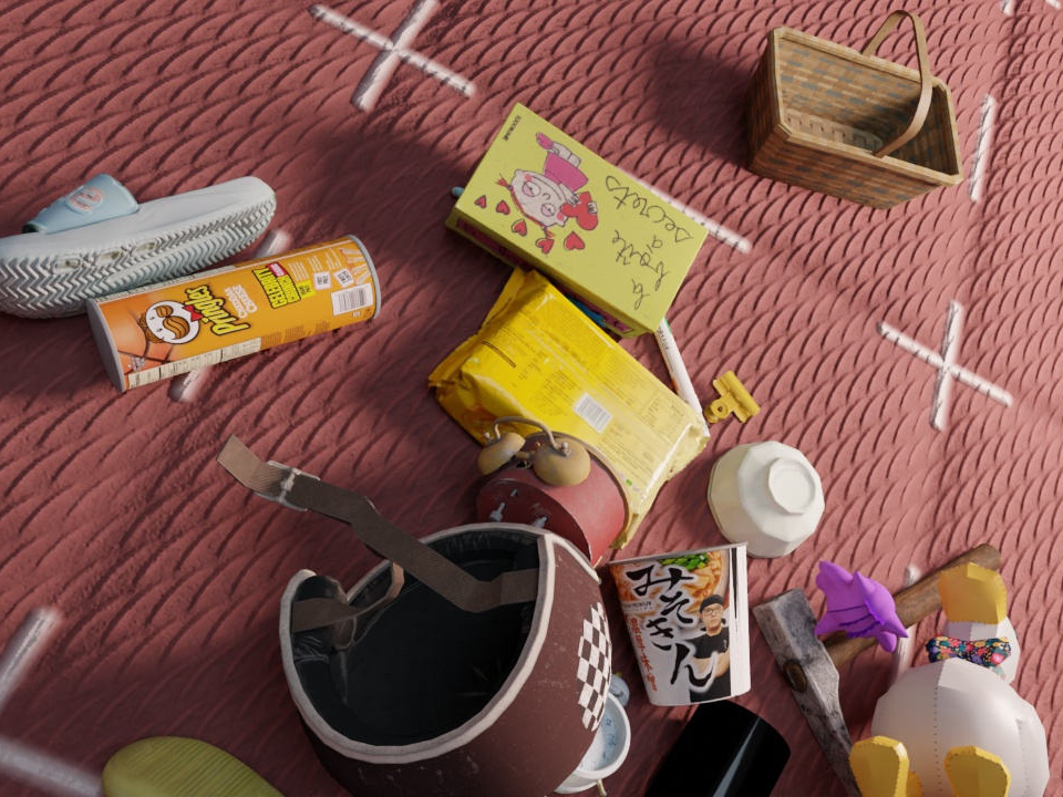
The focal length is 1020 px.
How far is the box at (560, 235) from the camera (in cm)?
96.5
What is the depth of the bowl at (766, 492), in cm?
97.9
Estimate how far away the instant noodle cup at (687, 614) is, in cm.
87.0
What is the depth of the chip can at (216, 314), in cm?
82.9
